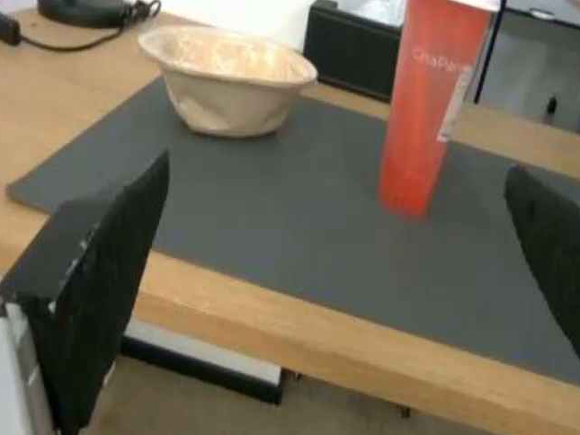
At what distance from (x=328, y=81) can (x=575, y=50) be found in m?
2.810

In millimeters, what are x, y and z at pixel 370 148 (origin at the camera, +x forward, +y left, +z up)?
(574, -107, 70)

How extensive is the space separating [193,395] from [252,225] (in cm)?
97.9

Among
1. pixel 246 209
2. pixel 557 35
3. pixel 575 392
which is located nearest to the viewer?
pixel 575 392

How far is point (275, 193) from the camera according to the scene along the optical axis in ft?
1.438

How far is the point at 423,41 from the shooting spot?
15.34 inches

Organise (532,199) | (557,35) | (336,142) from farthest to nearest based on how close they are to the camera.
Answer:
(557,35), (336,142), (532,199)

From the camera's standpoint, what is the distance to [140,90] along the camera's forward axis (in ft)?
1.852

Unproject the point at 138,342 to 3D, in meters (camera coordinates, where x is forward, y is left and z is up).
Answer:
(1.308, 0.441, -0.272)

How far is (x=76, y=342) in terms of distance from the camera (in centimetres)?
8.3

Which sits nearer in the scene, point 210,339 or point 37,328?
point 37,328

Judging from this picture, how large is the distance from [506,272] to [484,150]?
11.24 inches

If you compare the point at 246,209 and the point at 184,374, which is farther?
the point at 184,374

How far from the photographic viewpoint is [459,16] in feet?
1.222

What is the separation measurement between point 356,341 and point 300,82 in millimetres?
257

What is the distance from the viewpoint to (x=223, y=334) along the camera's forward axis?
31.6 centimetres

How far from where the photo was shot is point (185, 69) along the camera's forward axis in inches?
17.39

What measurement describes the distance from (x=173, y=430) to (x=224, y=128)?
2.877 feet

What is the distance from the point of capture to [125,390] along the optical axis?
1.235 meters

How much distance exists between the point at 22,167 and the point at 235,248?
20.6 centimetres

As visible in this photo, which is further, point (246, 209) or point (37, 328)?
point (246, 209)

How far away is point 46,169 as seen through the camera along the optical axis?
391 millimetres

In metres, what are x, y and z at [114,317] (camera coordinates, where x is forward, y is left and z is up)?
(0.097, 0.038, -0.016)
